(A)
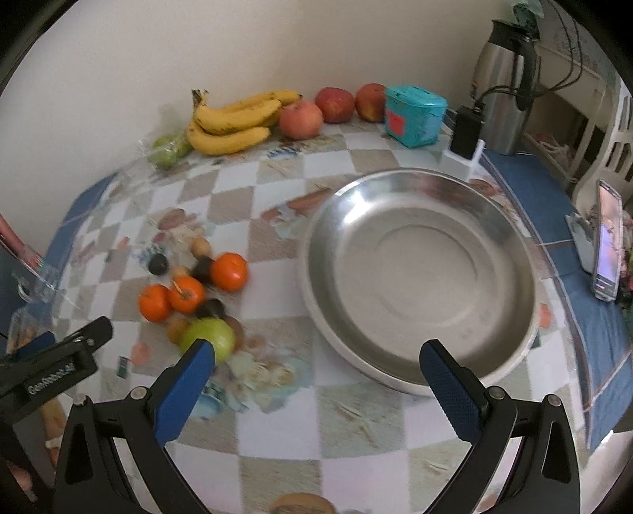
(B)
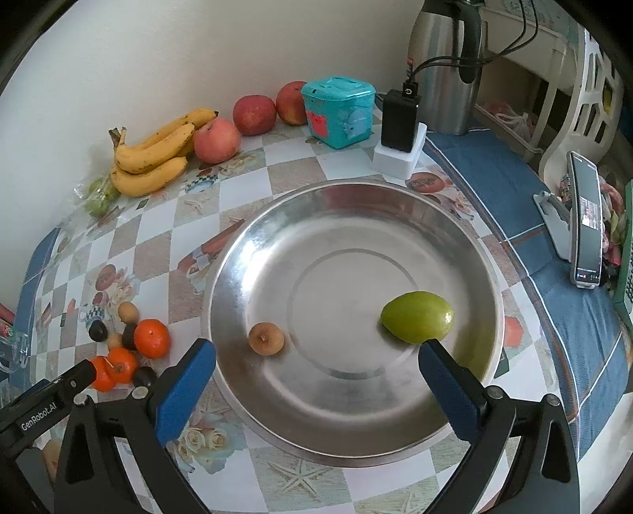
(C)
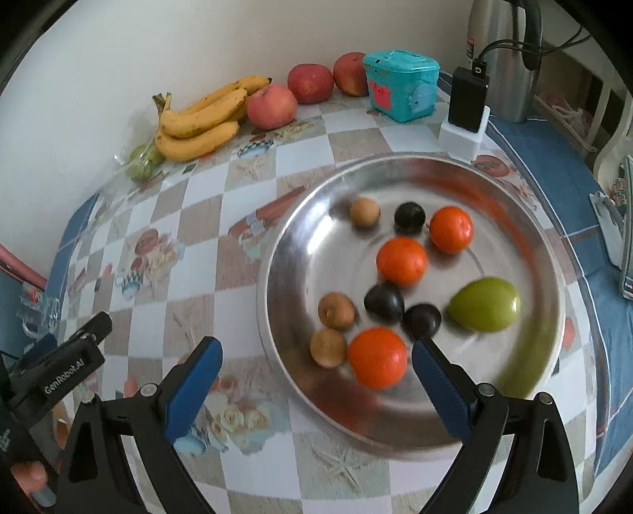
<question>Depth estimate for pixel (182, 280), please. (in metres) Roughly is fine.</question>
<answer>0.23</answer>
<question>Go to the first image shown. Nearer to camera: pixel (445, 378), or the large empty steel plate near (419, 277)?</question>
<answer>pixel (445, 378)</answer>
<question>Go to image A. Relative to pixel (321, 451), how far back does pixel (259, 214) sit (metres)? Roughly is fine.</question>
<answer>0.13</answer>
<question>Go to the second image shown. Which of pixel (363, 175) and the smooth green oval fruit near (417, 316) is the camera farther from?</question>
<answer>pixel (363, 175)</answer>
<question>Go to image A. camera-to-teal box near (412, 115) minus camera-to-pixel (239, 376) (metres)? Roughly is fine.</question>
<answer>0.09</answer>
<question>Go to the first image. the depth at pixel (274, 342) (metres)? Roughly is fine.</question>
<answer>0.20</answer>
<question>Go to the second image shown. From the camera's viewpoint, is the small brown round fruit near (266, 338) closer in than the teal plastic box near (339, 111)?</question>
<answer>yep</answer>
